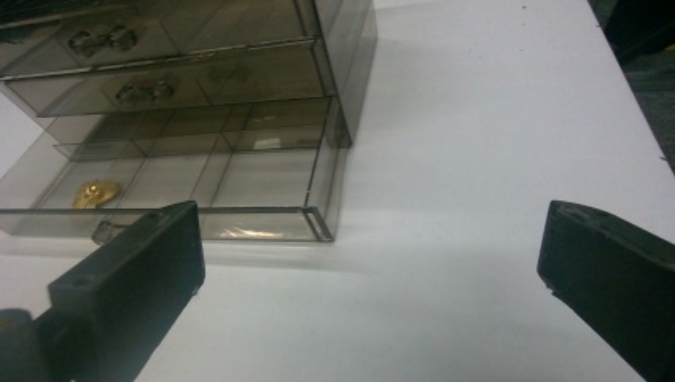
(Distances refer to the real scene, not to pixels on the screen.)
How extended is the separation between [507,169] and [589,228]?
0.370 ft

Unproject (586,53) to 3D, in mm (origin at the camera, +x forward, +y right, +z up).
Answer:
(223, 163, 90)

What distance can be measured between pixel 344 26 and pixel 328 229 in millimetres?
115

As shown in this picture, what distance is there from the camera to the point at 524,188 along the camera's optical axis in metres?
0.169

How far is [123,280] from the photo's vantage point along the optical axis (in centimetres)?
6.1

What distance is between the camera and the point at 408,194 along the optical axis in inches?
7.16

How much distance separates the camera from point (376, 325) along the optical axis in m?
0.143

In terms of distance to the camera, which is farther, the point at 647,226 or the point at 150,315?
the point at 647,226

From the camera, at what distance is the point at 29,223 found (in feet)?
0.688

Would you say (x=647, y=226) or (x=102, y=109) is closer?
(x=647, y=226)

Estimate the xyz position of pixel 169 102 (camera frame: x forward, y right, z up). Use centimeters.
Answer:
(20.8, -10.1, 5.4)

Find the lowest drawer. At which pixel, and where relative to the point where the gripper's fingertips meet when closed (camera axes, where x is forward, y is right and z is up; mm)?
[182,191], offset (108, -107, 8)

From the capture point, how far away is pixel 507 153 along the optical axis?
0.606 feet

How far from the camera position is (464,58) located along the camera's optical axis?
0.248 metres

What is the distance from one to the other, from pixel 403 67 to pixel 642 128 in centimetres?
14.7

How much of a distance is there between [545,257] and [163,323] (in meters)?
0.090

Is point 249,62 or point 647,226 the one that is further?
point 249,62

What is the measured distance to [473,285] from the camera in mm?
145
